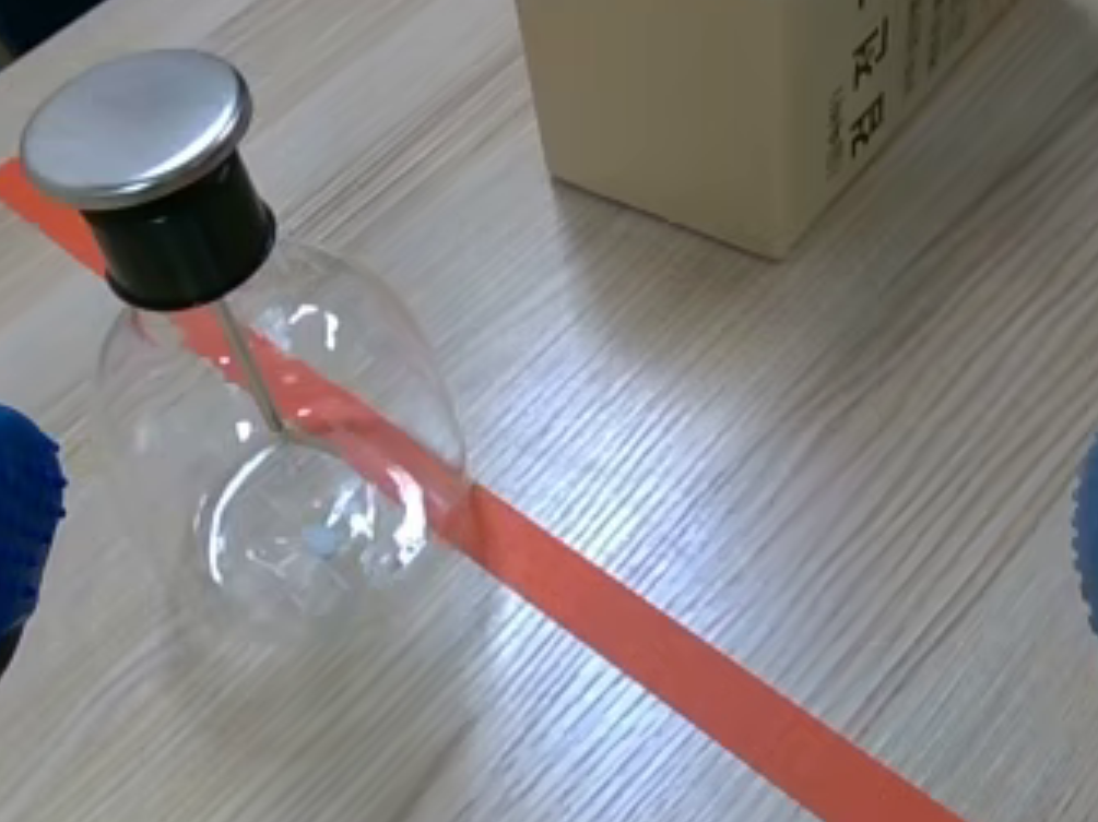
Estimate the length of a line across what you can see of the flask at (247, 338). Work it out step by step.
Real size ≈ 7.7 cm
Edges: (95, 396), (384, 288)
Apparent size = √((384 - 95)² + (396 - 288)²) = 309 px
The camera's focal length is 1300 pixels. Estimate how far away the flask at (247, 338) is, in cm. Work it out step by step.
Distance from the camera = focal length · real size / apparent size = 1300 · 7.7 / 309 = 32.4 cm
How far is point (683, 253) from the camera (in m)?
0.42
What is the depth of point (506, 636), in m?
0.34
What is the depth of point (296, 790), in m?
0.33
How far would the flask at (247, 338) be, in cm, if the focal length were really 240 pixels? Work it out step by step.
Distance from the camera = focal length · real size / apparent size = 240 · 7.7 / 309 = 6.0 cm
